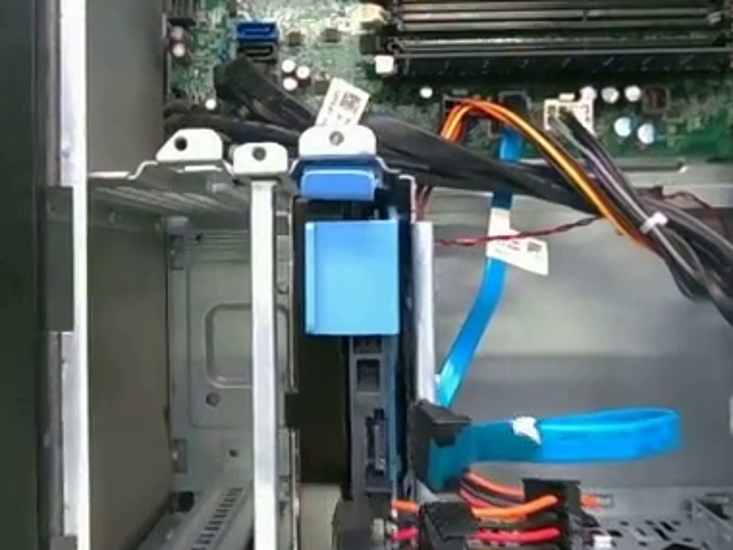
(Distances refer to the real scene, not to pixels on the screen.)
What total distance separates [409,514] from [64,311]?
0.300ft

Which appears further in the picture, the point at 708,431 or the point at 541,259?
the point at 708,431

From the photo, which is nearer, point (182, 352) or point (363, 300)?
point (363, 300)

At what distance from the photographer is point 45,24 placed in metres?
0.162

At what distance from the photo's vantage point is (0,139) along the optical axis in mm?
159

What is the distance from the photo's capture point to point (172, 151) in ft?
0.573

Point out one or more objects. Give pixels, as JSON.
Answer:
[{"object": "red-and-yellow wire plug", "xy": [510, 516]}]

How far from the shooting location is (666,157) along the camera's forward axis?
1.041 ft

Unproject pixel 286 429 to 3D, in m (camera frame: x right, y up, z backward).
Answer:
(-0.019, -0.036, -0.183)

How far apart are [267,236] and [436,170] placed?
3.70 inches

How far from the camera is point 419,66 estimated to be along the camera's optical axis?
0.297 m

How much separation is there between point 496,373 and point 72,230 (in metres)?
0.213

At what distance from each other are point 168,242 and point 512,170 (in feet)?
0.504

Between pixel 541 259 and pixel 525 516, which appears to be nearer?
pixel 525 516

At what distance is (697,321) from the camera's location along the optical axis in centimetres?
33.2

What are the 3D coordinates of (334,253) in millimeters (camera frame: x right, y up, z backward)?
(-7, 5, -176)

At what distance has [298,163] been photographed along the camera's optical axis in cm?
17.8

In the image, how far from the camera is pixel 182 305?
1.086 feet
